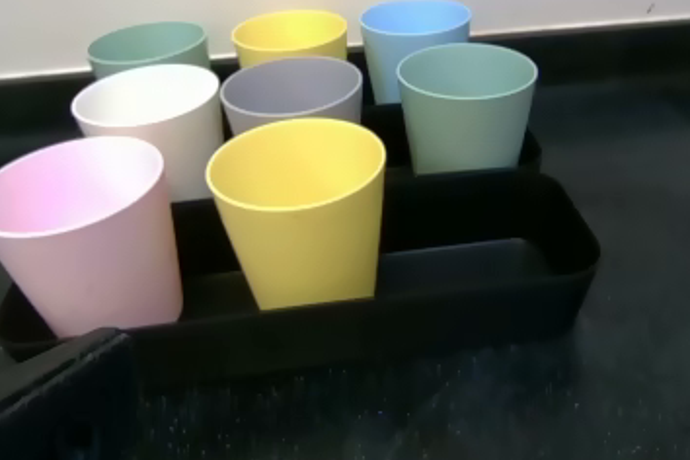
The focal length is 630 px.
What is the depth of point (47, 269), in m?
0.24
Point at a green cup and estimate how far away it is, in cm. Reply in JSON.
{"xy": [466, 80], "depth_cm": 37.3}
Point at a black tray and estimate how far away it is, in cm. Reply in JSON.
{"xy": [488, 260], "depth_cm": 33.5}
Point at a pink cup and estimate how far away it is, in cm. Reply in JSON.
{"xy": [76, 262], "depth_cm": 23.9}
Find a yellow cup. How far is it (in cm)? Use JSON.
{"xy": [293, 174], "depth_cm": 30.3}
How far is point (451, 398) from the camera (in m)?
0.27
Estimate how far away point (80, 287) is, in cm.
24.7
